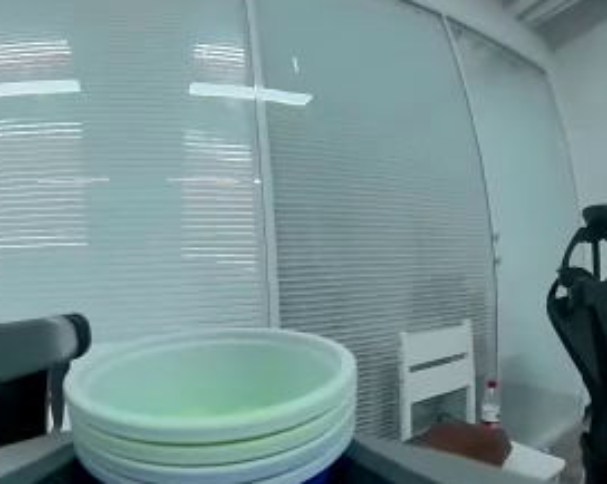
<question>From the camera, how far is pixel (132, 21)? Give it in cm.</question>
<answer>Approximately 96.6 centimeters.</answer>
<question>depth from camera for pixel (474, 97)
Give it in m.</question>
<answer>It's roughly 1.648 meters from the lens.</answer>
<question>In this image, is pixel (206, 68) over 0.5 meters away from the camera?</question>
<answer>yes</answer>
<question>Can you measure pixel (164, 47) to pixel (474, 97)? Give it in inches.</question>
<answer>That's roughly 57.9 inches.</answer>
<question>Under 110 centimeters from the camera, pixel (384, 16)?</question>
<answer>no</answer>
